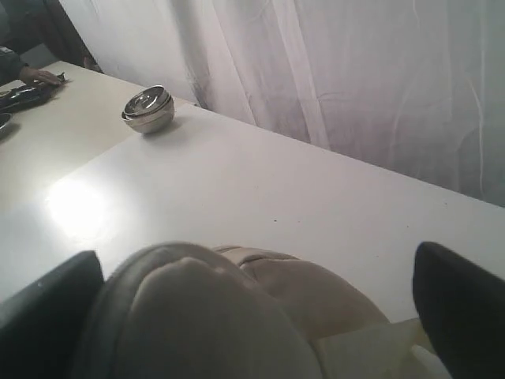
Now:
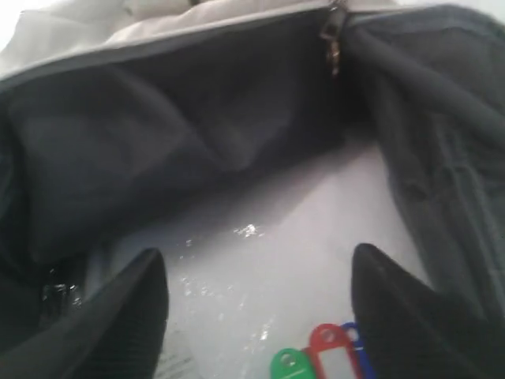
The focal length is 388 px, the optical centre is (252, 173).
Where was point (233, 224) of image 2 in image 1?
out of view
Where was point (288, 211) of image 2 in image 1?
out of view
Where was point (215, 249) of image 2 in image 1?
out of view
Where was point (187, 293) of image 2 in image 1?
out of view
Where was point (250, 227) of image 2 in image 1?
out of view
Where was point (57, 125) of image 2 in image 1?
out of view
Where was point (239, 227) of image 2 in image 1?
out of view
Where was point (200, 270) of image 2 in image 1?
out of view
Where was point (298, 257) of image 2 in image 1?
out of view
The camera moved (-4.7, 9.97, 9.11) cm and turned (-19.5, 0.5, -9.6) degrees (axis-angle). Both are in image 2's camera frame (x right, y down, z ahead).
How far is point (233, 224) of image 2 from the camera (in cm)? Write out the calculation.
Same point in image 1: out of view, so can't triangulate
Estimated depth ≈ 26.4 cm
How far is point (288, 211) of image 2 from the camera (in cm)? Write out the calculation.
Same point in image 1: out of view, so can't triangulate
Estimated depth ≈ 26.4 cm
